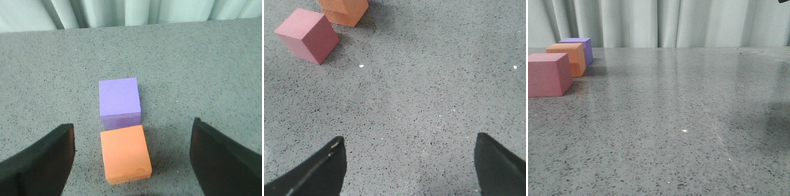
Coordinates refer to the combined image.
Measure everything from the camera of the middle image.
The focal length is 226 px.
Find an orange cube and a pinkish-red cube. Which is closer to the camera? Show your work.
Orange cube: at (343, 4), depth: about 38.1 cm
Pinkish-red cube: at (307, 36), depth: about 34.2 cm
Depths: 34.2 < 38.1
Closer: pinkish-red cube
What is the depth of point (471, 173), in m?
0.259
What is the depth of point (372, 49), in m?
0.388
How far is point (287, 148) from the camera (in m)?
0.308
